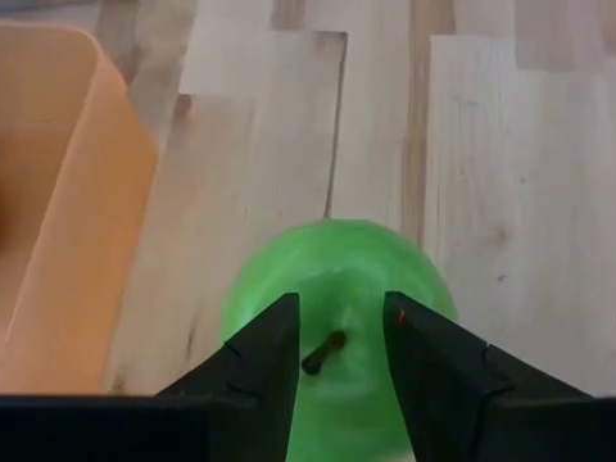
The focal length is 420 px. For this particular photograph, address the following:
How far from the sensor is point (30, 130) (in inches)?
8.59

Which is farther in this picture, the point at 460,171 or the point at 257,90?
the point at 257,90

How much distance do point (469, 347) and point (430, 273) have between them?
4.9 centimetres

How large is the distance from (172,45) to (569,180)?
21.7 cm

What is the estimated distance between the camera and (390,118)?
0.209m

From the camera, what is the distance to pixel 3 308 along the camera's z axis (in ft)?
0.639

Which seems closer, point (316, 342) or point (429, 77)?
point (316, 342)

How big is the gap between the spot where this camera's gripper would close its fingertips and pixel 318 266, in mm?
14

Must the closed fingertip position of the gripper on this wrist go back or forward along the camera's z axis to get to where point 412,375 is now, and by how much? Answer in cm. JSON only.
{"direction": "back", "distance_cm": 2.4}

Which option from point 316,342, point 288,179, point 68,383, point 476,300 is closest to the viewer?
point 316,342

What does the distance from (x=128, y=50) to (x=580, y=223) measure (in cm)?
24.9

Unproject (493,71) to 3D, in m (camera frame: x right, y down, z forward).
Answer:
(0.095, -0.082, 0.212)

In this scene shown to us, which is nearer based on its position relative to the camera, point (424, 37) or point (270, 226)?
point (270, 226)

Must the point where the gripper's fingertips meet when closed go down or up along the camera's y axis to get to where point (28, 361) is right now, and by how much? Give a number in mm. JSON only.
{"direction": "down", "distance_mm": 21}

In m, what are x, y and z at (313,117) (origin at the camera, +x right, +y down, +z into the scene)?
(0.003, -0.058, 0.212)

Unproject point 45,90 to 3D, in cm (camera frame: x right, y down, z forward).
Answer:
(-12.1, -6.5, 19.0)

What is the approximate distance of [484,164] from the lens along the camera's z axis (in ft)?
0.648

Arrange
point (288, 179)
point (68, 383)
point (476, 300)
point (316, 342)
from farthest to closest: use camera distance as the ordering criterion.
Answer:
1. point (288, 179)
2. point (476, 300)
3. point (68, 383)
4. point (316, 342)

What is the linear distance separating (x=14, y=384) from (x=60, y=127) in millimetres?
141

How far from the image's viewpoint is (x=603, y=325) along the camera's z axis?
6.80 inches

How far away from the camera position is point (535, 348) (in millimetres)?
172

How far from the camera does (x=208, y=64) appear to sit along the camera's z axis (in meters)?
0.227

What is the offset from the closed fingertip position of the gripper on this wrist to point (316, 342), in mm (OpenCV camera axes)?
(-7, 10, 4)

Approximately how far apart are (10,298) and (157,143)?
0.336 ft

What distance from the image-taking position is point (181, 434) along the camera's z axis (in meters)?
0.035

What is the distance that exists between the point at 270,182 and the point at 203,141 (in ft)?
0.140

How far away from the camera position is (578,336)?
17.2 centimetres
